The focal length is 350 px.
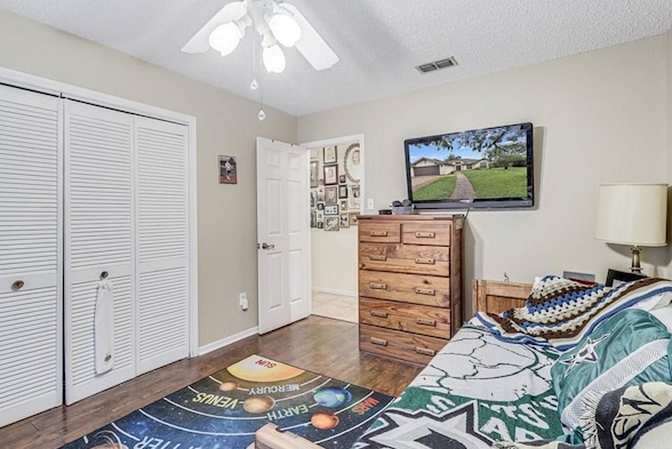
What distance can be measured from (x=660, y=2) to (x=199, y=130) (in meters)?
3.24

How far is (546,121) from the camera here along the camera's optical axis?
9.18 ft

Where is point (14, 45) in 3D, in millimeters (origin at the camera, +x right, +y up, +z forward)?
(-1906, 1062, 2020)

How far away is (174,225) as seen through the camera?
9.52 ft

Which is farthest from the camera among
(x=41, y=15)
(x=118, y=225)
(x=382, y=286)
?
(x=382, y=286)

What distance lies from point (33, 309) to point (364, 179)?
9.42 feet

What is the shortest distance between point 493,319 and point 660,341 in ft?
3.48

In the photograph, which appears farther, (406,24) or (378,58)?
(378,58)

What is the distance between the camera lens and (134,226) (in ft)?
8.59

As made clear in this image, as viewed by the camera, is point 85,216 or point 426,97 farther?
point 426,97

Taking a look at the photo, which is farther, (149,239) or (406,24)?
(149,239)

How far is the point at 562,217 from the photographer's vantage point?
2.75m

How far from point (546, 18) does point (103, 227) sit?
3.21m

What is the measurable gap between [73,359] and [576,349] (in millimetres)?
2904

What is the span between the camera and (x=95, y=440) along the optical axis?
186 centimetres

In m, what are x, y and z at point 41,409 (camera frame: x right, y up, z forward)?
(-1.85, -1.16, 2.13)

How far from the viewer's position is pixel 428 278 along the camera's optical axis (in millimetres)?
2814

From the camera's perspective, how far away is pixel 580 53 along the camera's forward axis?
2.64 metres

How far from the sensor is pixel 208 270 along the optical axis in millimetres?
3141

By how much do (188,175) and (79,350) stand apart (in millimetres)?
1520

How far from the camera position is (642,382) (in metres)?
1.05

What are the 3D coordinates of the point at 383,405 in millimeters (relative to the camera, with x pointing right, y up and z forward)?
(304, -1166, 2246)

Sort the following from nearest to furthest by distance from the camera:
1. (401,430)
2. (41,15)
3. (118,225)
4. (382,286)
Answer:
(401,430), (41,15), (118,225), (382,286)
